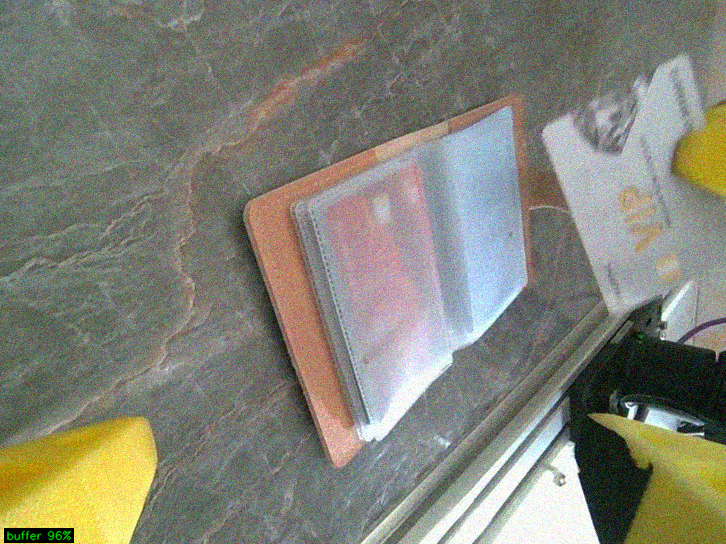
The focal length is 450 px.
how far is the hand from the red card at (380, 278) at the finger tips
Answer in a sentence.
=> The gap is 0.073 m.
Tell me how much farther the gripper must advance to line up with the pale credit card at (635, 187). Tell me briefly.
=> Around 0.098 m to go.
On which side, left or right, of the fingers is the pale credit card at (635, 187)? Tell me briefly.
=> Right, that's it.
